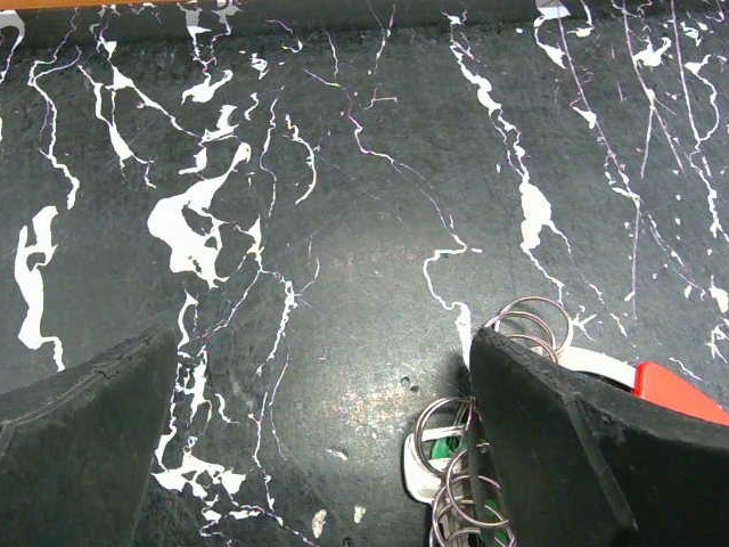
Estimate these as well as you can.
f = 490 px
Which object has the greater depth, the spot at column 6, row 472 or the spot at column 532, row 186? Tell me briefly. Looks like the spot at column 532, row 186.
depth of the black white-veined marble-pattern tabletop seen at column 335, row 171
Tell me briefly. Depth: 18.4 cm.
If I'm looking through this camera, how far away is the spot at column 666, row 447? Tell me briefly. 6.6 cm, roughly.
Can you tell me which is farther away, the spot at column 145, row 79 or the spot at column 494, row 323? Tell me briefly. The spot at column 145, row 79 is further away.
